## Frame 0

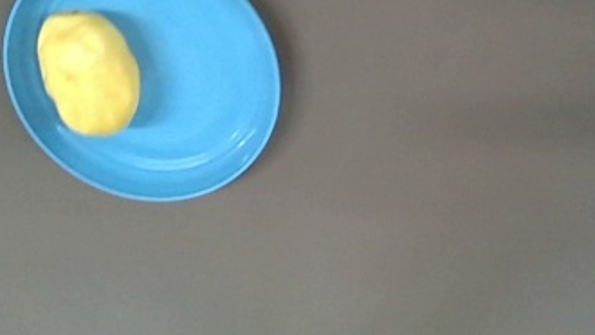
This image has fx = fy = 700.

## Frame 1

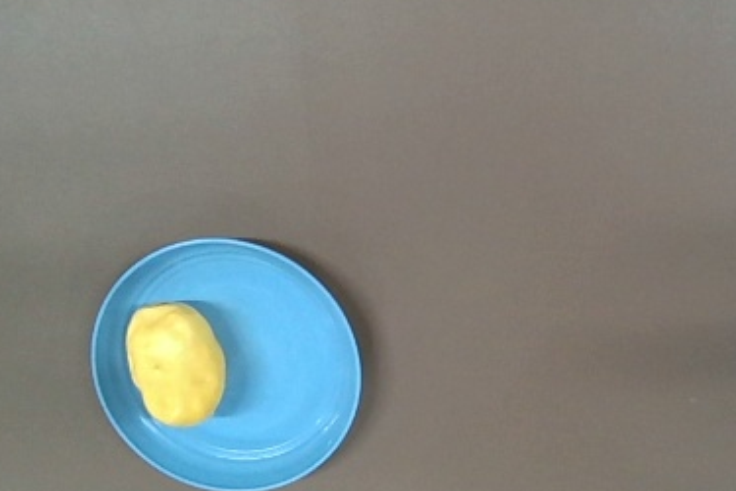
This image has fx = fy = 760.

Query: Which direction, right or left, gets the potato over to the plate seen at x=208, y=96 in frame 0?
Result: Right.
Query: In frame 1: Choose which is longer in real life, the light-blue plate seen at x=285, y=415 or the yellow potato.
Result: The light-blue plate.
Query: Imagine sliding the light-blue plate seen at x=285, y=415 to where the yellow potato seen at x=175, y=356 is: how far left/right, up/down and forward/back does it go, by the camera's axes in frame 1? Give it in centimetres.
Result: 6.3 centimeters to the left, 5.2 centimeters up, 5.5 centimeters back.
